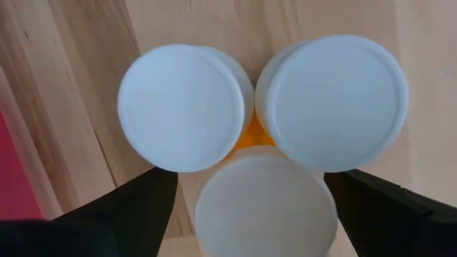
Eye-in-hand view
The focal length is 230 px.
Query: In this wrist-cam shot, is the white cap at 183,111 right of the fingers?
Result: No
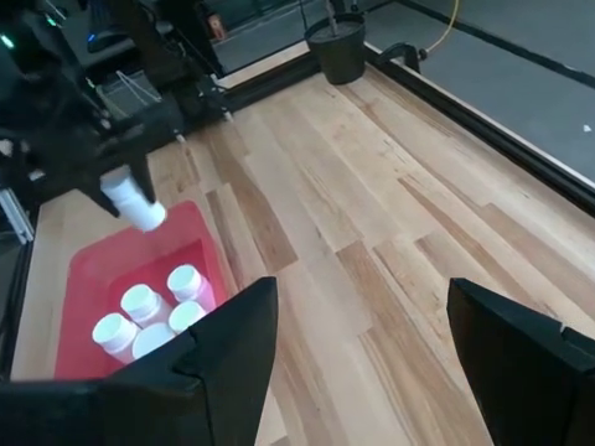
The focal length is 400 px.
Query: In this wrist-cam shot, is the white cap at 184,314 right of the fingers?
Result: No
